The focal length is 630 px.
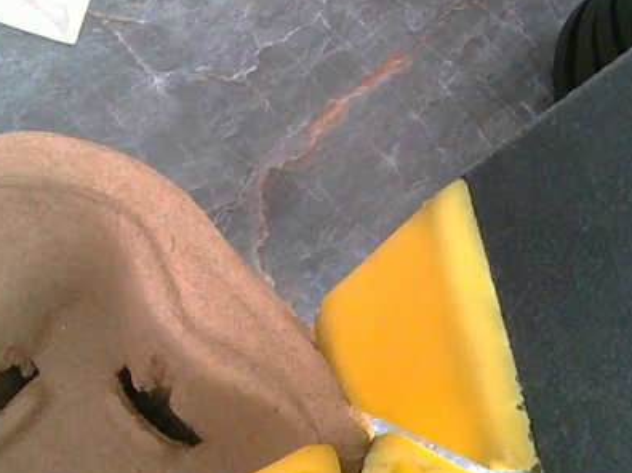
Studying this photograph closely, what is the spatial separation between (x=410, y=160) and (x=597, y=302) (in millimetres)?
156

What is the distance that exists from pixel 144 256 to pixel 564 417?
64mm

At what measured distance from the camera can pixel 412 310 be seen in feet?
0.26

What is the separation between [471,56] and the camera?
0.784 ft

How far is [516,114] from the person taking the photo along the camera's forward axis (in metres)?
0.24

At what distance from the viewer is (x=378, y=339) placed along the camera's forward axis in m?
0.09

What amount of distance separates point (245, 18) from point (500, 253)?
0.16 meters

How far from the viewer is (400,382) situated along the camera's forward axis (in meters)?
0.08

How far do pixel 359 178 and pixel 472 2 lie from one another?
0.10 m

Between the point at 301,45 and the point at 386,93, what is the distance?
0.03m

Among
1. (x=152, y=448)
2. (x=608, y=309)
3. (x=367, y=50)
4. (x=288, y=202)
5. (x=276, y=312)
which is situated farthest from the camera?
(x=367, y=50)

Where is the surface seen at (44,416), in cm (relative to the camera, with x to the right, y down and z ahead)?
(-5.6, 3.7, 13.2)

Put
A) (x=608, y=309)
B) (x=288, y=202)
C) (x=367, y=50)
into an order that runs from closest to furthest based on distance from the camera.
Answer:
(x=608, y=309), (x=288, y=202), (x=367, y=50)

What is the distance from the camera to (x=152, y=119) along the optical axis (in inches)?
7.53

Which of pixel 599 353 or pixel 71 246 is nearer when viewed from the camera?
pixel 599 353

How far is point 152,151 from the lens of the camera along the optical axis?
0.620ft

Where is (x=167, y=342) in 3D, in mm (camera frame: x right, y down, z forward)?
(-22, 16, 97)

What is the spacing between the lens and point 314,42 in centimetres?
21.7

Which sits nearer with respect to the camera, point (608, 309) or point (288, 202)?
point (608, 309)

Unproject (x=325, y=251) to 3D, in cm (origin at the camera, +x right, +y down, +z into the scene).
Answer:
(0.3, 0.5, 20.0)

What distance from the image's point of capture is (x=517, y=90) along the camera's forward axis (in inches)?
9.57

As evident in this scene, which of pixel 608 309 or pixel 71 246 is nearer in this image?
pixel 608 309
